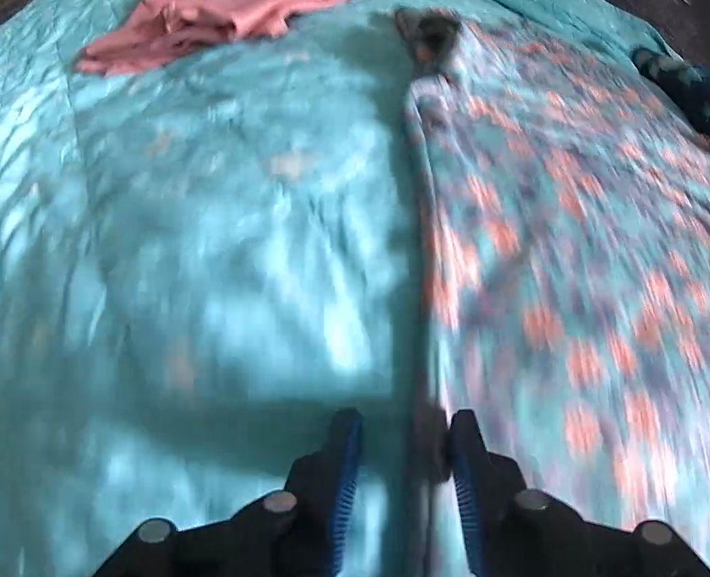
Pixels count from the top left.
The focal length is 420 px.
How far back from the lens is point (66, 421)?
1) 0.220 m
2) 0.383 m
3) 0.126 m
3
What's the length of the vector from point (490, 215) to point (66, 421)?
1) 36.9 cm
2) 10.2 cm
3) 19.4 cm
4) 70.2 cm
3
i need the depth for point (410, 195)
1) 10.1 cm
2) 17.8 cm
2
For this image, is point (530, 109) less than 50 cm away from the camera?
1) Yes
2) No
1
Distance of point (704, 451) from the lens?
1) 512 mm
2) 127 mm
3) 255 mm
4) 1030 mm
2
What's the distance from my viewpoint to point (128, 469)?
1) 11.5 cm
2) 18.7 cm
1
